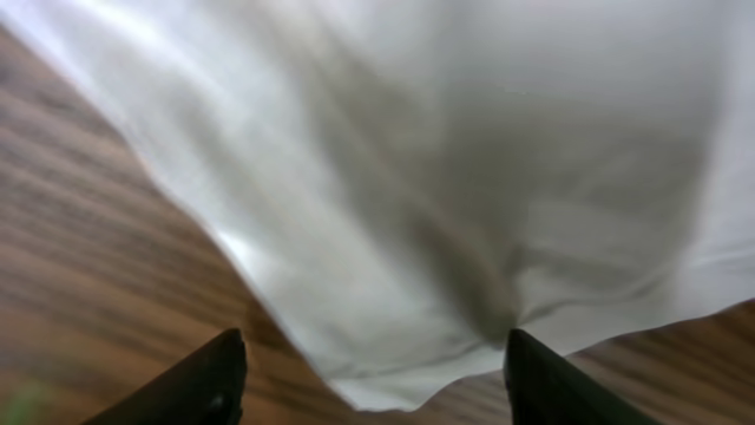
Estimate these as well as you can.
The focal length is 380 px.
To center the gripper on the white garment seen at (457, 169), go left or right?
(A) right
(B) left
(A) right
